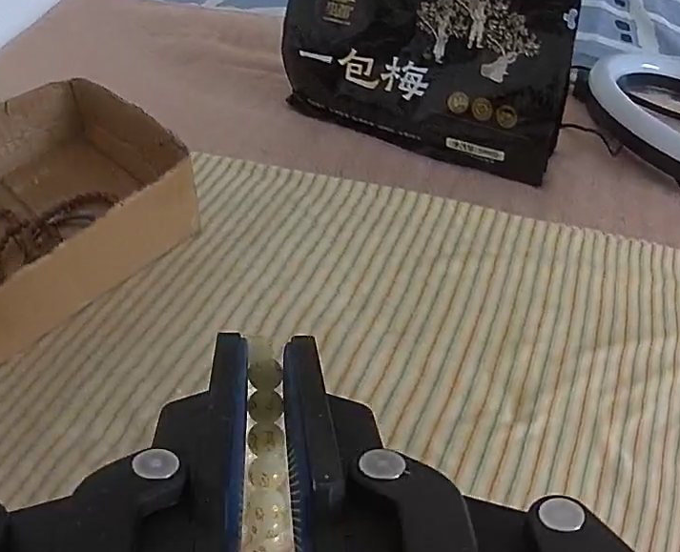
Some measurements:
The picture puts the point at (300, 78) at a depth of 478 mm.
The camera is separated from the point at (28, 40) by 593 mm.
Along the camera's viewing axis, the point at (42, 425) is 279 mm out.
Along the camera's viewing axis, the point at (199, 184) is 420 mm out.
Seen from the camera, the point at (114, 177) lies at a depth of 411 mm.
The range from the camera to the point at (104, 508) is 70 mm.
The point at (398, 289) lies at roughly 358 mm from the camera.
